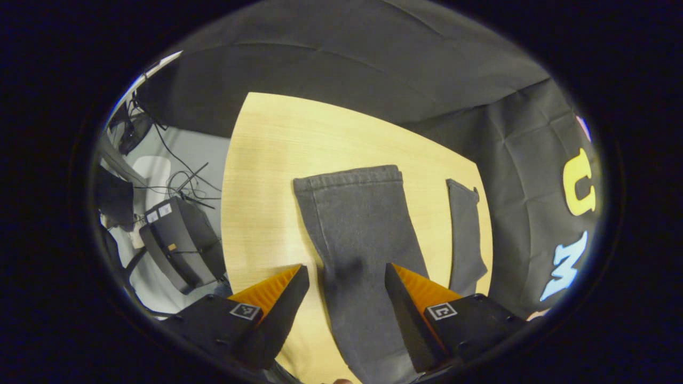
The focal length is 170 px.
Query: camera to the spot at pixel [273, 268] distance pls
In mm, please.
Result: around 150 millimeters
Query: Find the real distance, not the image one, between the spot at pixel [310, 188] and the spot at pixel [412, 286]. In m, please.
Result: around 0.15 meters
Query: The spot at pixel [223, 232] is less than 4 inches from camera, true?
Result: nope
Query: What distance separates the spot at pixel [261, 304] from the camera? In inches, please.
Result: around 3 inches
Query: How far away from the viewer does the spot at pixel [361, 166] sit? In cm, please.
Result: around 24 centimeters
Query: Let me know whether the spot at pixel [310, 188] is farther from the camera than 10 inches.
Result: nope
